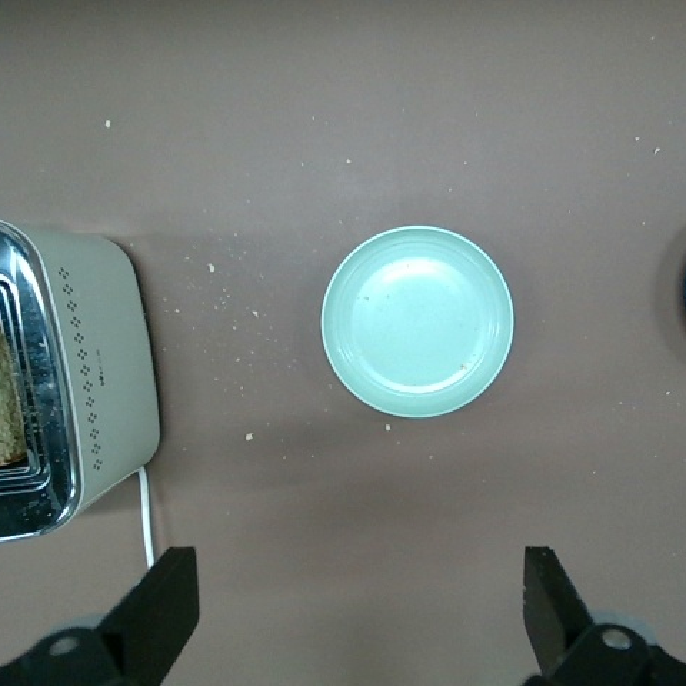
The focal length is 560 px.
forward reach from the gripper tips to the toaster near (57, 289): 27 centimeters.
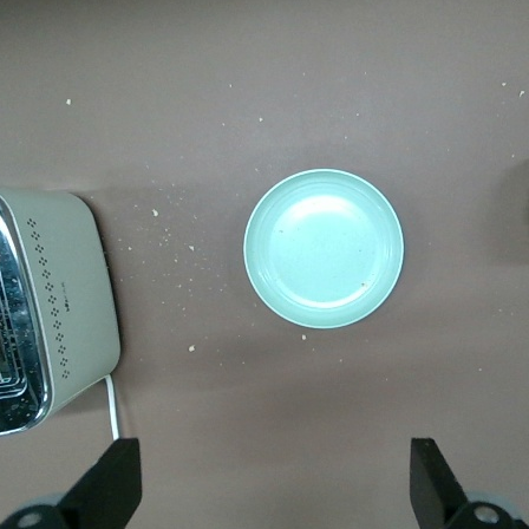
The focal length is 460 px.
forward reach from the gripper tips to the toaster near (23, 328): 27 centimeters.
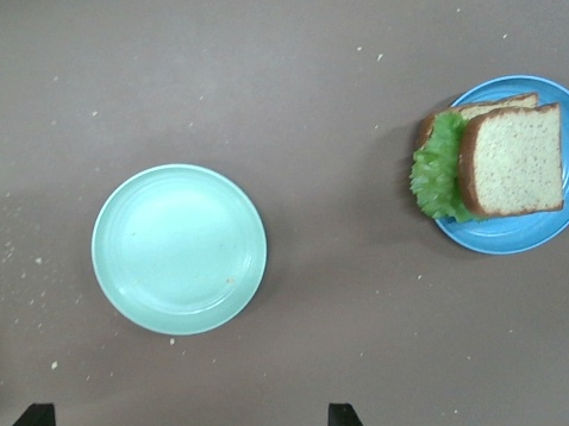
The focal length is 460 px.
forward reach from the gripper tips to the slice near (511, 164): 30 centimeters.
